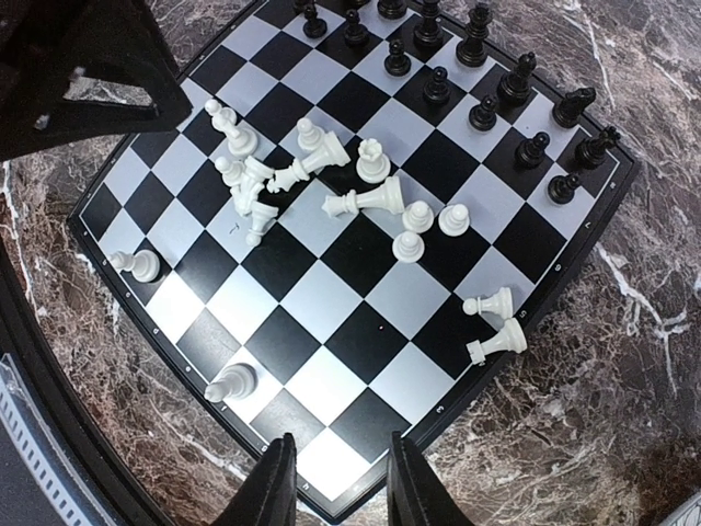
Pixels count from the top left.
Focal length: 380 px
Prompt: How far do I need to slide sideways to line up with the white chessmen at column 145, row 265?
a. left by 0.116 meters b. right by 0.116 meters
Response: a.

Prompt: Sideways move to line up with the black chessmen at column 515, row 84, please.
a. left by 0.097 meters b. right by 0.097 meters
Response: b.

Prompt: In gripper-forward terms, how far away is the white chessman at column 509, row 339 from the tips?
a. 0.070 meters b. 0.036 meters c. 0.274 meters d. 0.139 meters
Response: a.

Prompt: Lateral offset direction of the white chessman at column 509, row 339 relative to the TCP: left or right?
a. right b. left
Response: a.

Prompt: If the hand keeps moving straight where it points, how far until the fingertips are level with the black chessmen at column 515, row 84?
a. 0.090 meters b. 0.143 meters
Response: b.

